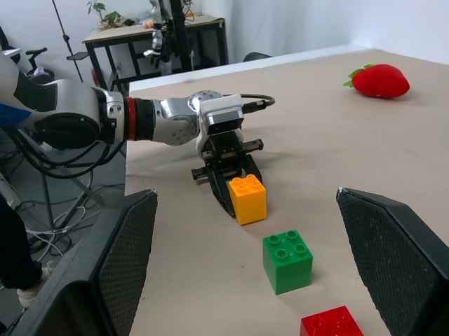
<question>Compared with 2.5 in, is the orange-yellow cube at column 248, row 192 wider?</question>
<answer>No</answer>
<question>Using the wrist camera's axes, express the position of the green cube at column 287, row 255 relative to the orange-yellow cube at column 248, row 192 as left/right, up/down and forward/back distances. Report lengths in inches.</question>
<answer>Right 0.9 in, then down 1.7 in, then back 2.4 in</answer>
